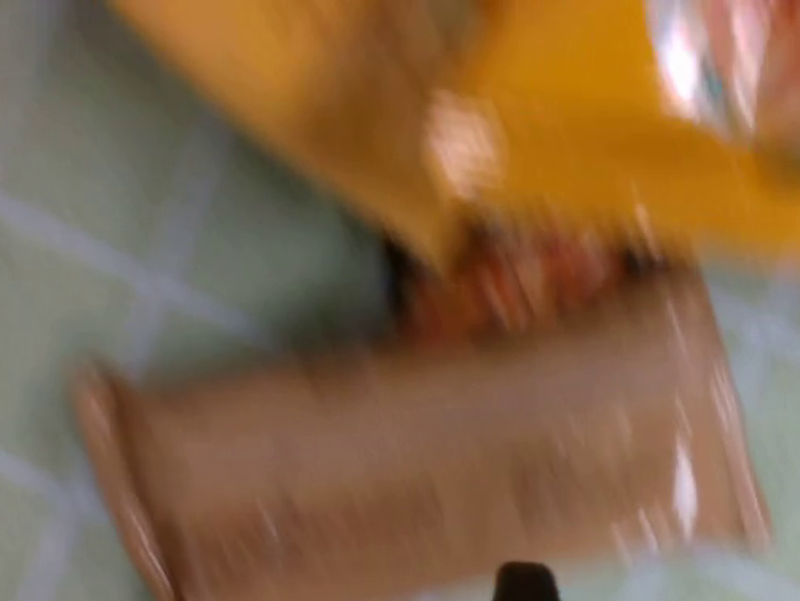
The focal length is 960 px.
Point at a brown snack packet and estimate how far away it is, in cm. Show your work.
Location: (421, 469)
Edges: (111, 514), (735, 399)
Size in the image = √((735 - 111)² + (514 - 399)²) = 635 px
Actual size ≈ 12.9 cm
Distance from the camera = focal length · actual size / size in the image = 960 · 12.9 / 635 = 19.5 cm
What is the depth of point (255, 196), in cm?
19.8
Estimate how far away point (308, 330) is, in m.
0.202
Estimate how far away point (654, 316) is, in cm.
19.0
